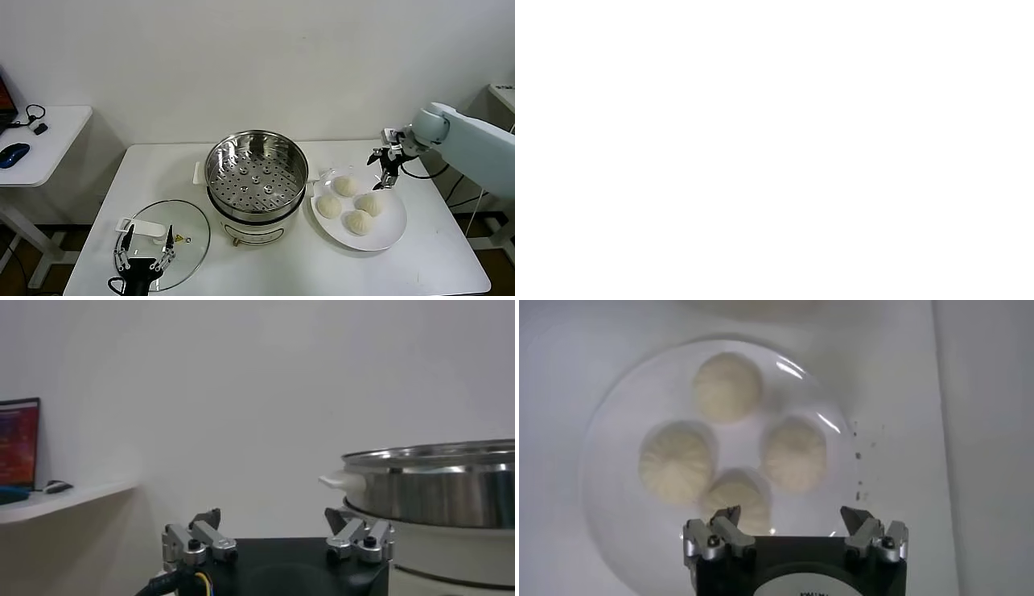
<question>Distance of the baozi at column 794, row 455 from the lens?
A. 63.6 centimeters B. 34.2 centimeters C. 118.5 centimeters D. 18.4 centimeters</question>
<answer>B</answer>
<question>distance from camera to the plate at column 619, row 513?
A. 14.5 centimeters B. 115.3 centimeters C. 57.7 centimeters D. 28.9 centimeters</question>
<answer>D</answer>
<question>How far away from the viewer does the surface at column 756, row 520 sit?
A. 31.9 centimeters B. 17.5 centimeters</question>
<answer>A</answer>
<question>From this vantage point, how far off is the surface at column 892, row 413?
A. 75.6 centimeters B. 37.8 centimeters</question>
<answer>B</answer>
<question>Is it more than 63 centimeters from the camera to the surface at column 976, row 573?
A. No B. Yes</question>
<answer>A</answer>
